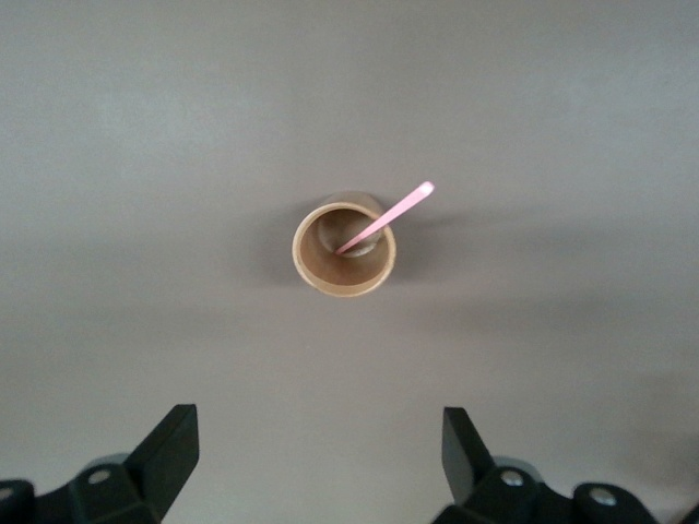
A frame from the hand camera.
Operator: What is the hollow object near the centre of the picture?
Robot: It is a cup.
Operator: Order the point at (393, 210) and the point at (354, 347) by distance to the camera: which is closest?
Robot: The point at (393, 210).
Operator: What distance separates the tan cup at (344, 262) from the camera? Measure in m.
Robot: 0.440m.
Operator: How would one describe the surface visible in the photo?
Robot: It is a plain, smooth grey surface.
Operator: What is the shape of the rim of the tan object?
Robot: Round, like a ring
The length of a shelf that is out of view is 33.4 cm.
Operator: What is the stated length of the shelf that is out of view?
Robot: The stated length of the shelf is 33.4 cm.
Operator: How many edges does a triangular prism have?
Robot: A triangular prism has nine edges.
